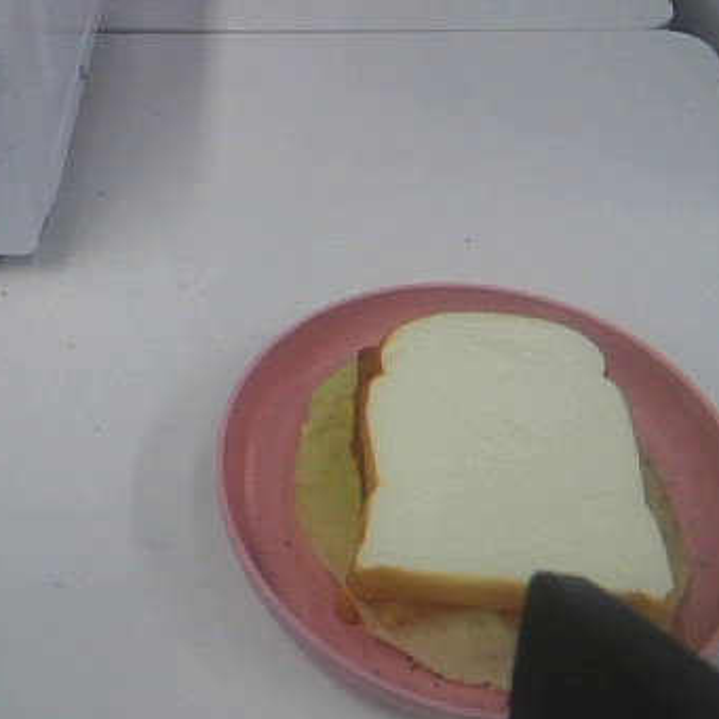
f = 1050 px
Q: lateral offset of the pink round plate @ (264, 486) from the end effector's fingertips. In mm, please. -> right: 29
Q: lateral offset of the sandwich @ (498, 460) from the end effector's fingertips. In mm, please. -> right: 113
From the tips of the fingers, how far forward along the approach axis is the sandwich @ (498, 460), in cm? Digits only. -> 25.5
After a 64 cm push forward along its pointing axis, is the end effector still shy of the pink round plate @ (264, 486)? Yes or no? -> no
